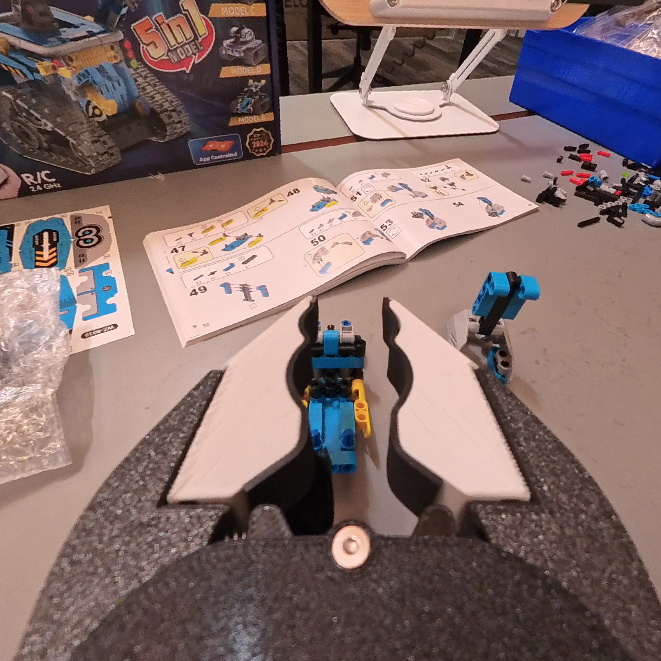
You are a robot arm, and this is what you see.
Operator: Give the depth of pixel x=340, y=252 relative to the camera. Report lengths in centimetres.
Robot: Approximately 26.5 centimetres.
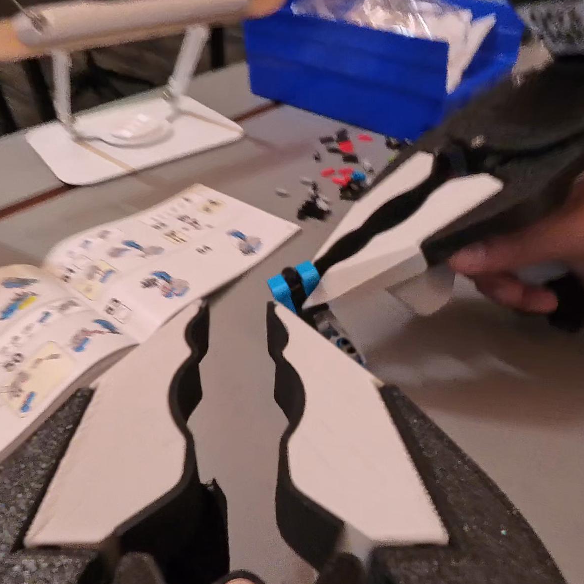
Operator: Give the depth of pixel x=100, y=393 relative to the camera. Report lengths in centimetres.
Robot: Approximately 8.4 centimetres.
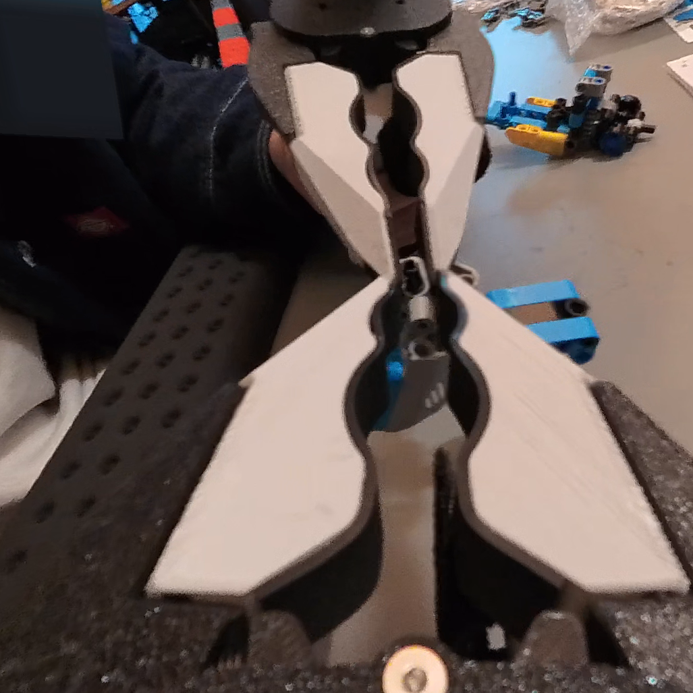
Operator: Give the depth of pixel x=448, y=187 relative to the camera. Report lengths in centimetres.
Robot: Approximately 16.3 centimetres.
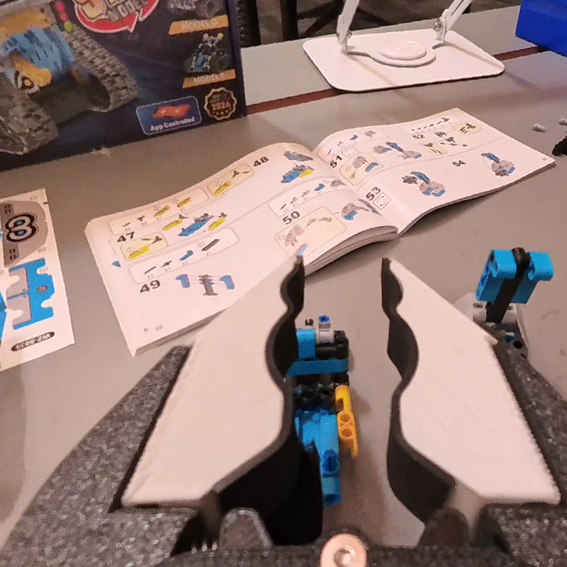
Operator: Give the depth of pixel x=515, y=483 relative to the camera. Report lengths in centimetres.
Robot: Approximately 5.8 centimetres.
